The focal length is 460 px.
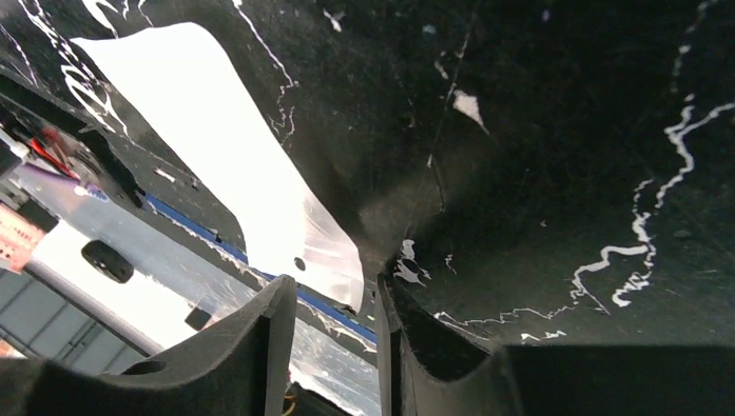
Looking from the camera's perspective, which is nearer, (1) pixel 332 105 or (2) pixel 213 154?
(1) pixel 332 105

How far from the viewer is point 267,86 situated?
0.328 ft

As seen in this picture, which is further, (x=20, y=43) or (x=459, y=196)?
(x=20, y=43)

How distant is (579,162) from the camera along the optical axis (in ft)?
0.230

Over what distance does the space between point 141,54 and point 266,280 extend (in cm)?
15.2

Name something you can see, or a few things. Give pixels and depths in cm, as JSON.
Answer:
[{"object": "packet", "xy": [226, 152], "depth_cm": 13.6}]

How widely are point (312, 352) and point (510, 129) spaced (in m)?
0.324

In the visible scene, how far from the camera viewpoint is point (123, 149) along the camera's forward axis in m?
0.210

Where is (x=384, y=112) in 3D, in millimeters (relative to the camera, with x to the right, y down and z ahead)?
(3, -18, 85)

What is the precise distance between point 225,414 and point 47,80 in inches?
6.92

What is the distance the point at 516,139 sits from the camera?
0.241 ft

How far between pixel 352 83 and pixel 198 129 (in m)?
0.068

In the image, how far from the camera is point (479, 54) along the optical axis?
2.56 inches

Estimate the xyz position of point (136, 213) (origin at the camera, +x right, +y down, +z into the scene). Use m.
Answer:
(-0.158, 0.004, 0.307)

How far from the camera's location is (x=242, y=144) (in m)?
0.128

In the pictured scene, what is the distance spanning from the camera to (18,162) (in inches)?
10.57

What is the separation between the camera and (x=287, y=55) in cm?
8.8

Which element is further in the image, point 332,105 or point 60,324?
point 60,324
